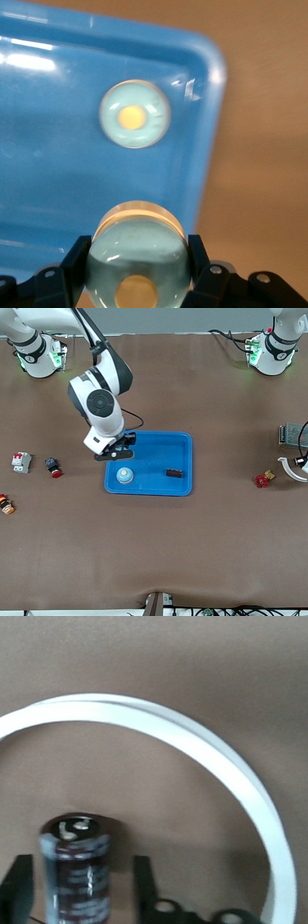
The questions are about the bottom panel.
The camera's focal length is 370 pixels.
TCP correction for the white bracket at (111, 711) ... Right by 1 inch / up by 3 inches.
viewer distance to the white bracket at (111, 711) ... 5 inches.
